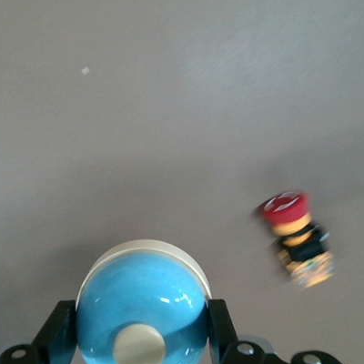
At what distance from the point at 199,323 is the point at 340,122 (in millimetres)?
243

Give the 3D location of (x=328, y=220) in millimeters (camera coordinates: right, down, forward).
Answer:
(134, 36, 328)

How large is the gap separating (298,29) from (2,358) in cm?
31.1

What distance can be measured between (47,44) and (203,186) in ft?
0.596

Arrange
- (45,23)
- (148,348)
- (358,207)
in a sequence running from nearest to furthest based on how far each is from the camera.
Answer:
(148,348)
(45,23)
(358,207)

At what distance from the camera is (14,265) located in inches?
12.64

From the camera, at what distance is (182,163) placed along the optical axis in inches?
12.38

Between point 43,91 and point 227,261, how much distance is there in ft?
0.740

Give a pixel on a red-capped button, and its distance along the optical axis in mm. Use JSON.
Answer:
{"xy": [295, 233], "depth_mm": 299}

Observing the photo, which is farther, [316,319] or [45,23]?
[316,319]

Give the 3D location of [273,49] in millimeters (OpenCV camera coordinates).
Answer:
(77, -113, 304)

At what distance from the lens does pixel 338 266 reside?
335 mm

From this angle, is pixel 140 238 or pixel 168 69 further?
pixel 140 238

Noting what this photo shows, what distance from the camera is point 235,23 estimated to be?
0.983ft

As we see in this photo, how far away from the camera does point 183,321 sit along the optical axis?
137mm

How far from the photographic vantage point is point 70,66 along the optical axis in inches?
11.74

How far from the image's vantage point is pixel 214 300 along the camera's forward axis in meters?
0.153

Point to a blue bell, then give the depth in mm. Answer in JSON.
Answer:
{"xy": [141, 330], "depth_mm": 130}

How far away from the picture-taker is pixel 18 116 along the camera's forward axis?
0.302 metres
